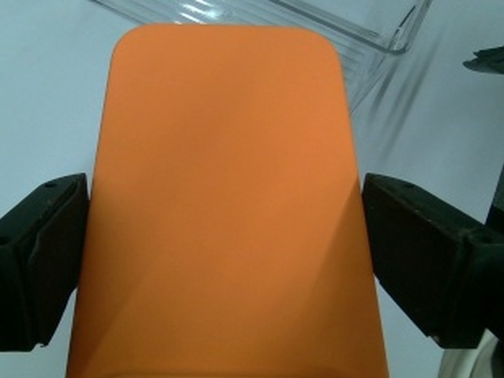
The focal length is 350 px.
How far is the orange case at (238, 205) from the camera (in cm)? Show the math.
Physical size ≈ 6.7 cm
Opposite edges: (91, 205), (361, 205)
Size in the image = 361 − 91 = 270 px
Depth = focal length × physical size ÷ size in the image = 350 × 6.7 ÷ 270 = 8.7 cm
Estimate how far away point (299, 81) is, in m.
0.100
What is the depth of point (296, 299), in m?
0.079
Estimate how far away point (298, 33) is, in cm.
10.7
